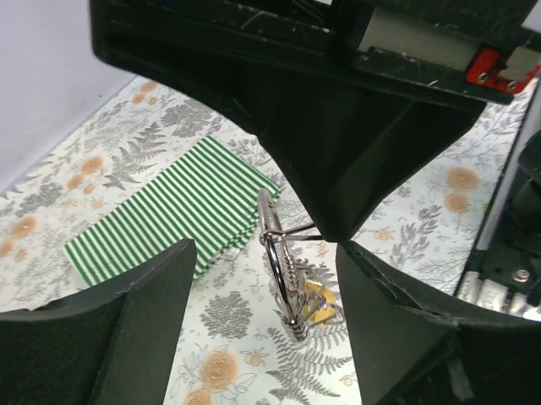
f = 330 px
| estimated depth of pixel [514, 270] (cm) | 35.5 |
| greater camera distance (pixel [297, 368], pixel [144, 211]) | pixel [144, 211] |
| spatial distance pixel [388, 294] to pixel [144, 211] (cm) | 45.9 |
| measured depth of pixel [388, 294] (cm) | 8.5 |
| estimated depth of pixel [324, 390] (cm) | 33.4 |
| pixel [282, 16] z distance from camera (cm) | 6.5 |
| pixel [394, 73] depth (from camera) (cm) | 7.2 |
